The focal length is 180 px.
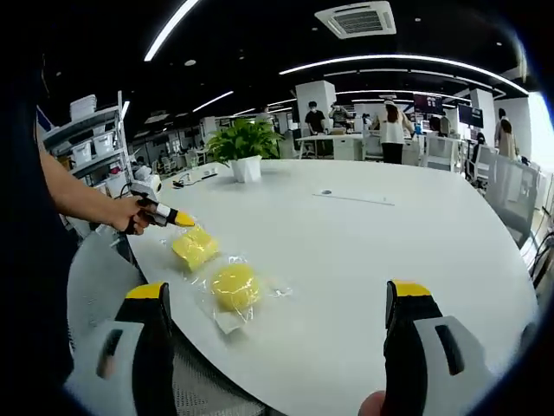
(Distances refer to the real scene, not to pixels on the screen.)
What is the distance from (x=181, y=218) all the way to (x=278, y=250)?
230 mm

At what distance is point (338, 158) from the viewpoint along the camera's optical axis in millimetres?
3099

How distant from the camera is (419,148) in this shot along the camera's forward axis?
7.020 feet

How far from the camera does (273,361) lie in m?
0.164

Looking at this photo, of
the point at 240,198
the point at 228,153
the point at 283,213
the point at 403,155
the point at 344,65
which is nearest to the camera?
the point at 283,213

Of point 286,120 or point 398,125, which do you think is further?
point 286,120

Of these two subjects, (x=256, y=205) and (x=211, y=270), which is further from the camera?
(x=256, y=205)

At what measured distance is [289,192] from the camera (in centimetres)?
69.9

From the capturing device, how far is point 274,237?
0.432m

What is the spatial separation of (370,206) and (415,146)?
2671 mm

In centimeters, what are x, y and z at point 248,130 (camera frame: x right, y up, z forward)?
(-13.9, 35.1, 80.8)

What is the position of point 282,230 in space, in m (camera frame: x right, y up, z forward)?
(0.011, -0.066, 0.453)

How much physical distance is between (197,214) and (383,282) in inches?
24.19

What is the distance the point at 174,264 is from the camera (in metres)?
0.367

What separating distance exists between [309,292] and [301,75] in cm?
576.6

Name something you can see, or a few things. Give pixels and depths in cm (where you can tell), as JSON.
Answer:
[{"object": "potted plant", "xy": [242, 149]}, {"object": "round block", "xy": [233, 286], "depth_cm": 25.1}, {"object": "square block", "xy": [194, 247], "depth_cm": 36.1}, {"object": "clear bag", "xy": [227, 319]}, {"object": "white table", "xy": [416, 251], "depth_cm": 28.7}]

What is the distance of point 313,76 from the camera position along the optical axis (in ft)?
14.792

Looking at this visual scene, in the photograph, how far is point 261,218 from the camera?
0.530 meters
